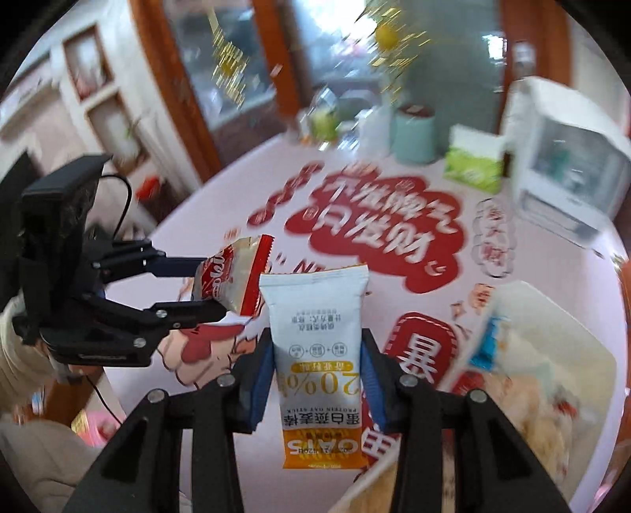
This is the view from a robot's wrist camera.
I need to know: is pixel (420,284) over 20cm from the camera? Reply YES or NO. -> YES
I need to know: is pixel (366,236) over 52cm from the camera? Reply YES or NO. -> NO
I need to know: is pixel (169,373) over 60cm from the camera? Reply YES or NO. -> NO
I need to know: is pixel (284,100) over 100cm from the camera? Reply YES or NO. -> NO
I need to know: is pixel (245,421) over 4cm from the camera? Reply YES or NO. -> YES
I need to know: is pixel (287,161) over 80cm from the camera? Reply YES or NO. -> NO
